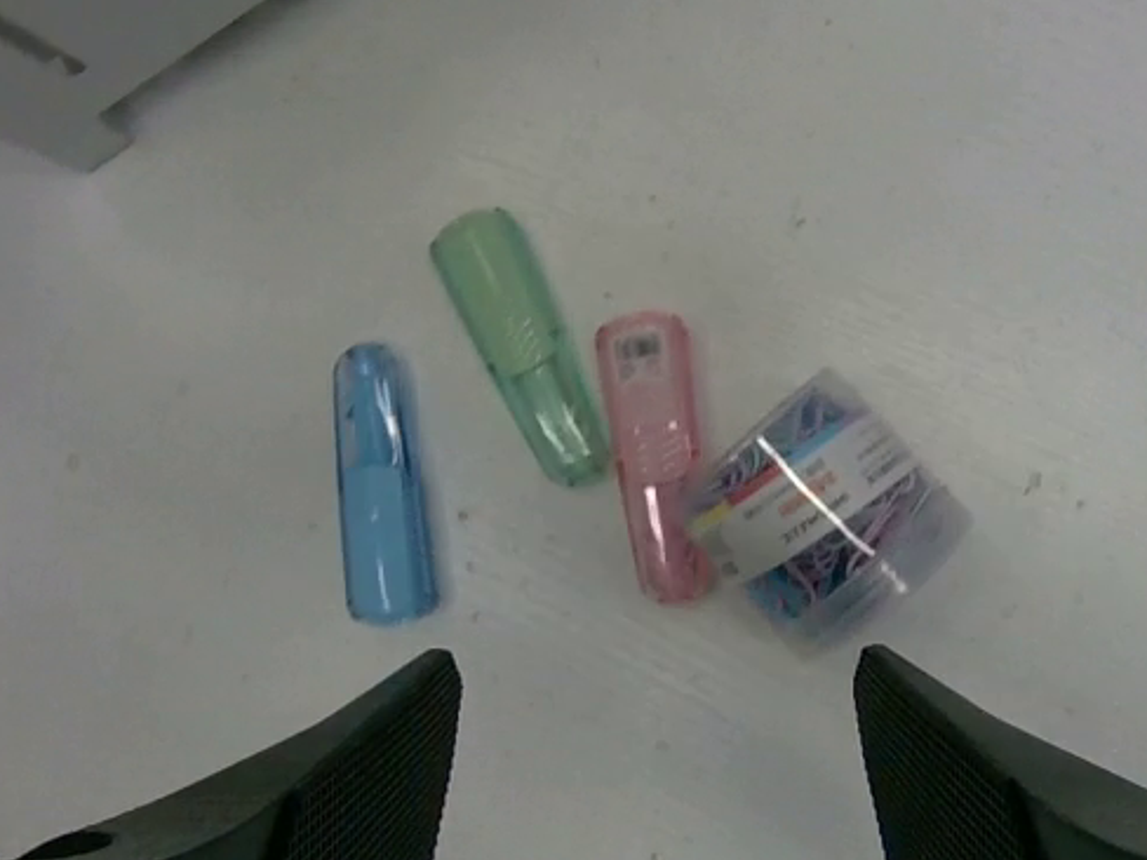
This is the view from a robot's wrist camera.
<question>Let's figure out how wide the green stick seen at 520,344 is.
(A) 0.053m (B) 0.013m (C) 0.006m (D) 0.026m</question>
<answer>D</answer>
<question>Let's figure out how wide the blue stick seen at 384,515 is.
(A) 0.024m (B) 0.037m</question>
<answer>A</answer>
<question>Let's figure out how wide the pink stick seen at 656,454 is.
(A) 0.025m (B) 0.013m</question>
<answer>A</answer>
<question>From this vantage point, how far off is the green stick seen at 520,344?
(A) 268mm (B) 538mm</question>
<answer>A</answer>
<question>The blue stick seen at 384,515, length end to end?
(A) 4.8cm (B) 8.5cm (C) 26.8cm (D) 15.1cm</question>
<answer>B</answer>
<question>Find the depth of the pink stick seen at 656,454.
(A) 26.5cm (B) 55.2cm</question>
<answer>A</answer>
